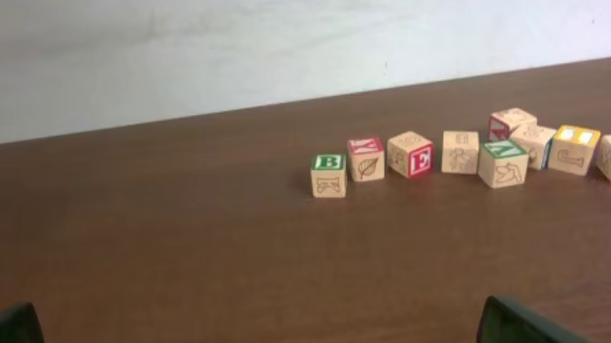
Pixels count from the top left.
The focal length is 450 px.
More than 26 inches between the camera and the surface at column 316, row 217?
Answer: No
More than 38 inches between the camera and the surface at column 195, row 0?
Answer: No
More than 30 inches between the camera and the surface at column 105, row 150?
Answer: No
More than 9 inches between the camera and the surface at column 446, row 309?
Answer: Yes
More than 50 inches between the camera and the surface at column 370, row 18?
Answer: No
More than 30 inches between the camera and the surface at column 397, row 199?
Answer: No
How far off is the surface at column 188, row 117 from whoever took this picture?
Answer: Around 24.3 inches.
Measure the surface at column 446, row 309 to the surface at column 105, row 150, straight line.
Answer: About 17.6 inches, straight-line.
